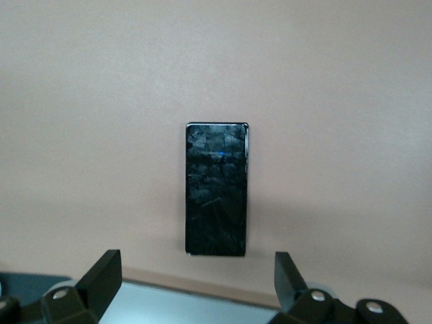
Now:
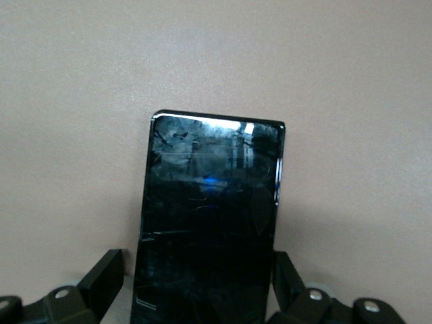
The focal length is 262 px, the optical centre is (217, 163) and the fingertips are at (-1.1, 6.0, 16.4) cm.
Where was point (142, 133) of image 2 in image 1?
[180, 134]
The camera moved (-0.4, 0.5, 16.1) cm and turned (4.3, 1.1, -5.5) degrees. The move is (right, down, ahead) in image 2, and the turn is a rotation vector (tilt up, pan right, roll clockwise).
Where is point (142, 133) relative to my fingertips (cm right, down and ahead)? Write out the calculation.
In image 1: (180, 134)
Lens distortion: small
Without the rotation = (180, 134) rotated by (-4.3, -1.1, 5.5) degrees = (177, 150)
Disparity in x = 177 − 142 = 35 px
Pixels from centre = 177 − 217 = -40 px
Depth = (focal length × move right − pixels from centre × move ahead) / disparity = (262 × (-0.4) − (-40) × 16.1) / 35 = (-104.8 − (-644)) / 35 = 539.2 / 35 = 15.4 cm
Right of the camera = (x − centre x) × depth / focal length = (142 − 217) × 15.4 / 262 = -4.4 cm
Down from the camera = (y − centre y) × depth / focal length = (133 − 163) × 15.4 / 262 = -1.8 cm
From the fingertips = (right, down, depth) − fingertips = (-4.4, -1.8, 15.4) − (-1.1, 6.0, 16.4) = (-3.3, -7.8, -1.0) cm
Between the fingers? no
